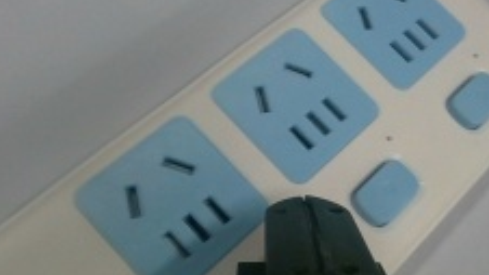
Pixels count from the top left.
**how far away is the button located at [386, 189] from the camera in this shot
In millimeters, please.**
Depth: 123 millimeters.

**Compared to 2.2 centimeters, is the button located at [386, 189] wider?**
No.

